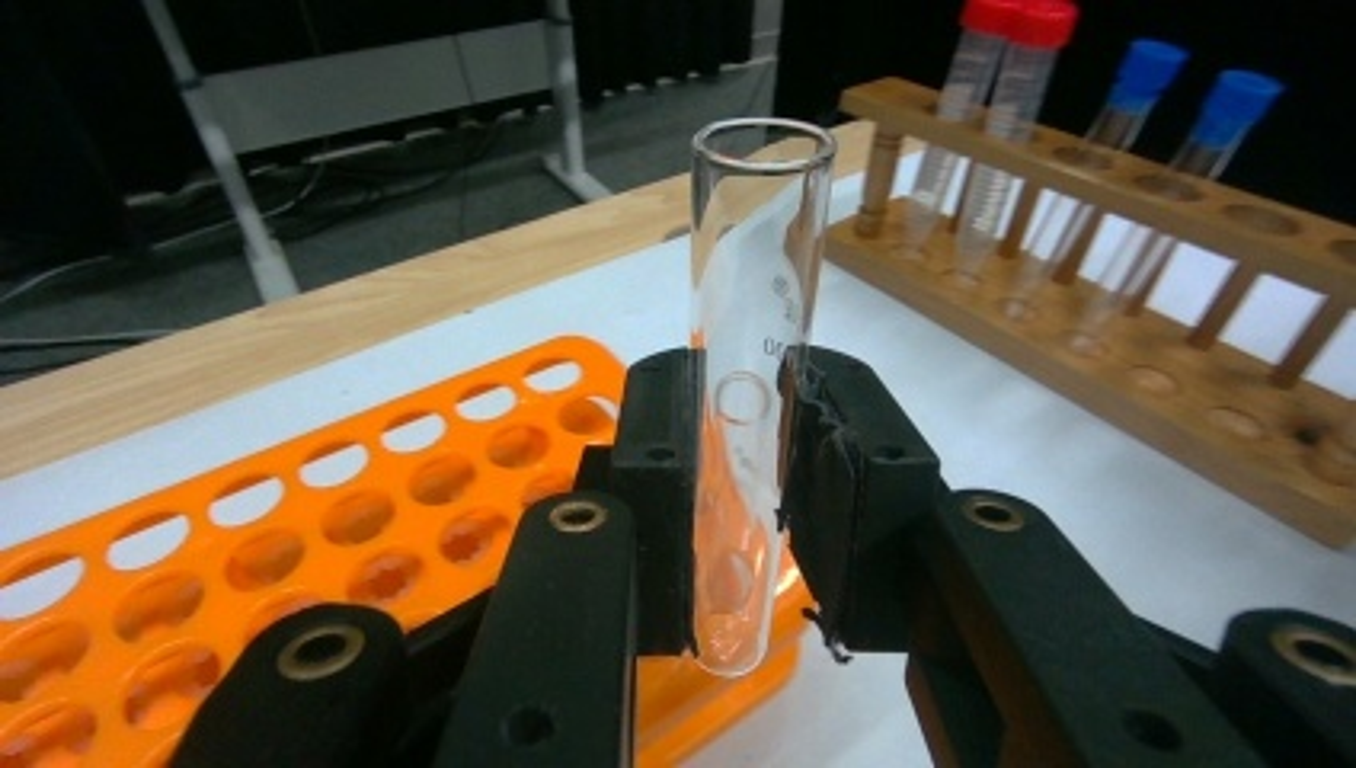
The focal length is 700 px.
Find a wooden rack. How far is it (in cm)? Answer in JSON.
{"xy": [1226, 408], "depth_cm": 25.9}
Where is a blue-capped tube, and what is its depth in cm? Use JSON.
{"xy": [1245, 91], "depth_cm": 21.3}
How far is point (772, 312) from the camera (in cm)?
7.1
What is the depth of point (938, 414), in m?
0.277
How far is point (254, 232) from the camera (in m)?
1.430
